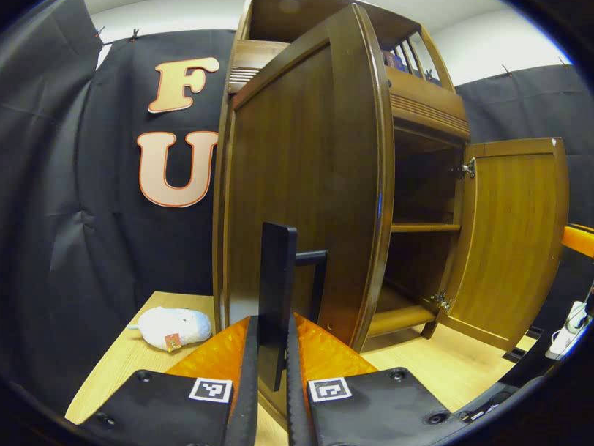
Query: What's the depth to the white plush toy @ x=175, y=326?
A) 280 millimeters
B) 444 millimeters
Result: B)
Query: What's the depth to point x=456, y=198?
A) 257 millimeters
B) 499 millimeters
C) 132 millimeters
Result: B)
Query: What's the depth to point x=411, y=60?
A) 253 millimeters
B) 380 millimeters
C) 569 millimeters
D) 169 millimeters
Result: C)
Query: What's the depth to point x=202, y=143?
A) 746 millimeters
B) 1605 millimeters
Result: A)
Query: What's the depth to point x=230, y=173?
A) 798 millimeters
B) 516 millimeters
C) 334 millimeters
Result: C)
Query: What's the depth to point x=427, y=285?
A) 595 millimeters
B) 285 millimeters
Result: A)
